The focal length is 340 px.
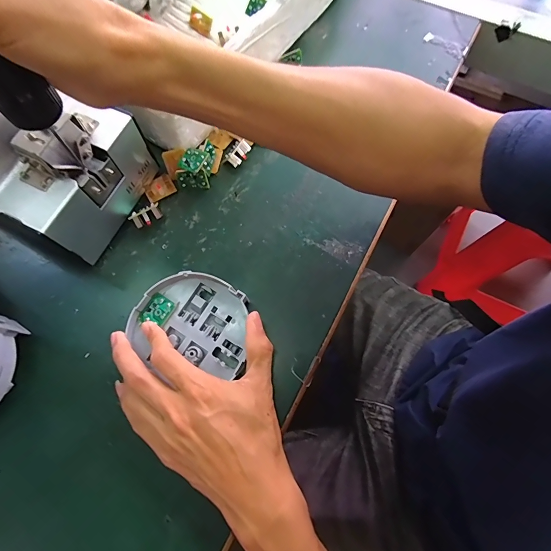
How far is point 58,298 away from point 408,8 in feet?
1.719

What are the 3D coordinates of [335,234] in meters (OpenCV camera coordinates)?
(0.060, -0.041, 0.334)

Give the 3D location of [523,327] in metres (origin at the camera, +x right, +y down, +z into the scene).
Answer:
(0.236, 0.050, 0.320)

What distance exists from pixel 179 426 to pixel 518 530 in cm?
26.2

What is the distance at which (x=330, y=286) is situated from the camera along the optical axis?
0.320 m

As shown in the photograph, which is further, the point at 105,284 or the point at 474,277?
the point at 474,277

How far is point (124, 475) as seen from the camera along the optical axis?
273 mm

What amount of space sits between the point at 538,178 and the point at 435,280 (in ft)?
2.701

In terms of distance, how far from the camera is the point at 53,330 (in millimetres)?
312

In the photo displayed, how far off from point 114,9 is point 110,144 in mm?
132

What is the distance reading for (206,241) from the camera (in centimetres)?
33.6

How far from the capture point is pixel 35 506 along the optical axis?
0.877 ft

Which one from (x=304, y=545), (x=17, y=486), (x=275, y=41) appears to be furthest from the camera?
(x=275, y=41)

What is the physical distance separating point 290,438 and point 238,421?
0.339m

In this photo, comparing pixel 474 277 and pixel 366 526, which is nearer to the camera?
pixel 366 526

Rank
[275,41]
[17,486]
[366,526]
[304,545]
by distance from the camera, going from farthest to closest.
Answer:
[366,526] → [275,41] → [17,486] → [304,545]

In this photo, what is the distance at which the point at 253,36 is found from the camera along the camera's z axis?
0.328 m

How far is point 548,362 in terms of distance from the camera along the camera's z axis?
0.262 metres

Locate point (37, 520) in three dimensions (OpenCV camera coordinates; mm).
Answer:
(-186, 192, 264)

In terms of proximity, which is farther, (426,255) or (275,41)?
(426,255)

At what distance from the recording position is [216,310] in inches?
11.78

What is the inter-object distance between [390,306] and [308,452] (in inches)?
9.89

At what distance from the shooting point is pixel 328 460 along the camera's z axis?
0.464 m
